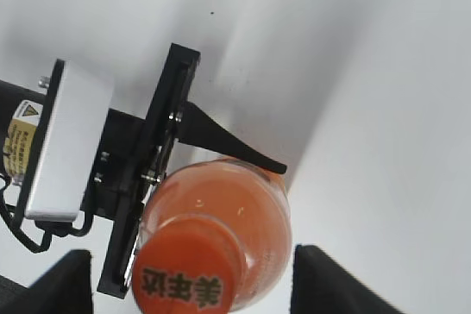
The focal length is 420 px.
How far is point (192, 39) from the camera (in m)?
0.34
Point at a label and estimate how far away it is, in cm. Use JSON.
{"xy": [25, 121], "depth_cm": 24.1}
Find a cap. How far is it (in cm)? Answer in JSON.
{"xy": [188, 267], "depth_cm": 10.9}
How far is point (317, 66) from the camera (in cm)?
32.2
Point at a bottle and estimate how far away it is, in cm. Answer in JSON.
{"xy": [215, 229], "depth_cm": 11.6}
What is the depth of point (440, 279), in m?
0.32
